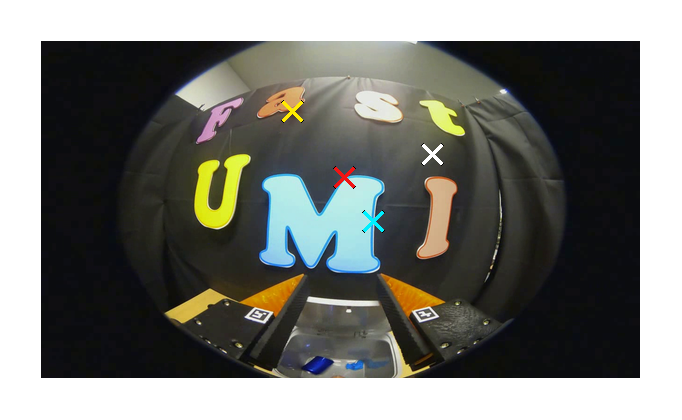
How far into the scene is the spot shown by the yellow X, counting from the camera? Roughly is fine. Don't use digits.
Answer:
forty centimetres
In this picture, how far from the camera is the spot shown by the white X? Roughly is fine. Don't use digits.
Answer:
thirty-nine centimetres
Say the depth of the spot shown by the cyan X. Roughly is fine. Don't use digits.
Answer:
thirty-eight centimetres
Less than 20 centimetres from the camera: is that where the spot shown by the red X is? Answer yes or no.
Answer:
no
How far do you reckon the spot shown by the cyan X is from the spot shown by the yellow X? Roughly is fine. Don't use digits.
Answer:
fifty-two centimetres
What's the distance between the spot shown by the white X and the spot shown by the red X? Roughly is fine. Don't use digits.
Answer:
thirty-one centimetres
